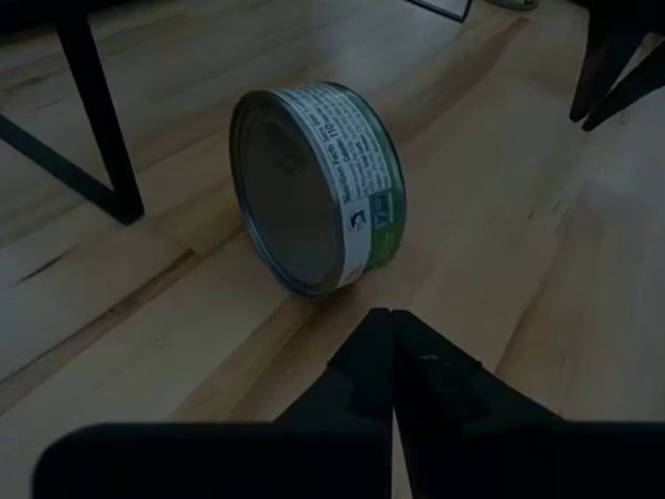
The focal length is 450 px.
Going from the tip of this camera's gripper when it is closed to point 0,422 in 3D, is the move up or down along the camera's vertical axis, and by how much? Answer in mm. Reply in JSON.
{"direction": "down", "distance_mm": 39}

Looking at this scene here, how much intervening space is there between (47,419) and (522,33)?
1.660 feet

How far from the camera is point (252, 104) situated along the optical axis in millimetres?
174

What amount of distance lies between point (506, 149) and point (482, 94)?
7.1 centimetres

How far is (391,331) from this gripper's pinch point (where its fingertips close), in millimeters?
20

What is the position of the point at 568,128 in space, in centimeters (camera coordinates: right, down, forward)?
(18.3, -9.4, 33.8)

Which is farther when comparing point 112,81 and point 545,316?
point 112,81

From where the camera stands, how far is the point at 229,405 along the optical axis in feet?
0.556

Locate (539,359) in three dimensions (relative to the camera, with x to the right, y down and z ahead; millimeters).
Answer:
(94, 50, 197)

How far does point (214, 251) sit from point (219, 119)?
111 millimetres

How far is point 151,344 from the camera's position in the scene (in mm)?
182

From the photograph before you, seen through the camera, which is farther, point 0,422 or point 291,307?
point 291,307

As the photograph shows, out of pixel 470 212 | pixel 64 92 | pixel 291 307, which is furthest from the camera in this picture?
pixel 64 92

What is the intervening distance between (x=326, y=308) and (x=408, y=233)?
6.7cm

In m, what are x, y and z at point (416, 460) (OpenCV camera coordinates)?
(0.014, 0.037, 0.076)

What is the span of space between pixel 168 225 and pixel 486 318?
0.529 feet

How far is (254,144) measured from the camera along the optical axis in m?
0.188

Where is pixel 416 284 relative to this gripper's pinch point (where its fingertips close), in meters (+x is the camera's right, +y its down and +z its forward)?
(0.026, -0.003, 0.109)

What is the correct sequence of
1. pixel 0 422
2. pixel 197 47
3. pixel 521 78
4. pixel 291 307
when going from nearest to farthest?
pixel 0 422
pixel 291 307
pixel 197 47
pixel 521 78

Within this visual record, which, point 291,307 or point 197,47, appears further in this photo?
point 197,47

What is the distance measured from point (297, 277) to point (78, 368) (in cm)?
9.1

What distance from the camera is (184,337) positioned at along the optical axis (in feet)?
0.609

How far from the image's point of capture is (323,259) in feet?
0.578

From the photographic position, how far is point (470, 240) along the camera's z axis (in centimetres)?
24.3

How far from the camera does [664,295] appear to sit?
0.232 meters

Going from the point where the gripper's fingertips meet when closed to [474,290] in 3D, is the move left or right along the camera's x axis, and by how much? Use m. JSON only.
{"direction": "right", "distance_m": 0.056}

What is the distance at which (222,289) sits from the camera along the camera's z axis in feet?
0.669
